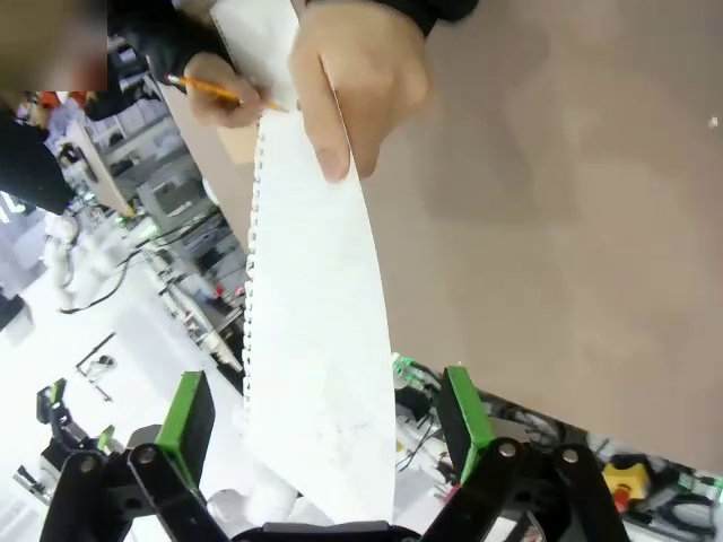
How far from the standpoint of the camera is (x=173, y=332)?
2409 mm

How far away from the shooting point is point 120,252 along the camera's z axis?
84.78 inches

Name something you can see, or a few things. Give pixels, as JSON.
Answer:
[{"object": "paper", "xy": [315, 328]}]

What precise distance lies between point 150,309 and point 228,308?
23.17 inches

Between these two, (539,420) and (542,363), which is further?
(539,420)

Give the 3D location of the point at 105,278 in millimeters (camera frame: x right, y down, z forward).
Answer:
(-1516, -15, 2108)

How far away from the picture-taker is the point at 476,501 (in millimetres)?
78

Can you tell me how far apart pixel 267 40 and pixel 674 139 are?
0.379m

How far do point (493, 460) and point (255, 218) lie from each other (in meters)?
0.186

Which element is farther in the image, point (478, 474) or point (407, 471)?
point (407, 471)

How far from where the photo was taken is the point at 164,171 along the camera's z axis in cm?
202.5

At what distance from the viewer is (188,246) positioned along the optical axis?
2264 millimetres

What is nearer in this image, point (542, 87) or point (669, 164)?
point (669, 164)

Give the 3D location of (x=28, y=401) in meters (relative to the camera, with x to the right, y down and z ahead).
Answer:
(-2.090, 0.755, 1.888)

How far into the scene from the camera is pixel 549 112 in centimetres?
23.9

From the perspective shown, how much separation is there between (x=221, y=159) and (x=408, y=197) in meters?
0.373

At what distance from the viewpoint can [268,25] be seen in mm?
355

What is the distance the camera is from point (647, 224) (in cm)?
23.3
